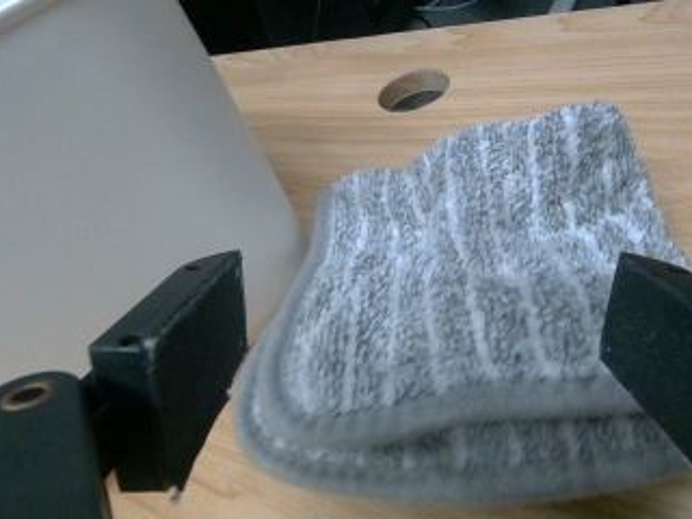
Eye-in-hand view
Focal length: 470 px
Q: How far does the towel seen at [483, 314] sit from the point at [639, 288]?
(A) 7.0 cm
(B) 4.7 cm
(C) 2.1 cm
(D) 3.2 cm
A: B
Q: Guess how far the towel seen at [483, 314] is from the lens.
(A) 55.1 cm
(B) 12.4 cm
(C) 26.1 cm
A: B
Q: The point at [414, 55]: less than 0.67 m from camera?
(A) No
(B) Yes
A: B
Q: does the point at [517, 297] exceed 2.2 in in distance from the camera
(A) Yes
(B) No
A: A
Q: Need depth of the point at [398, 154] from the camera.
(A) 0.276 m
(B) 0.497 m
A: A
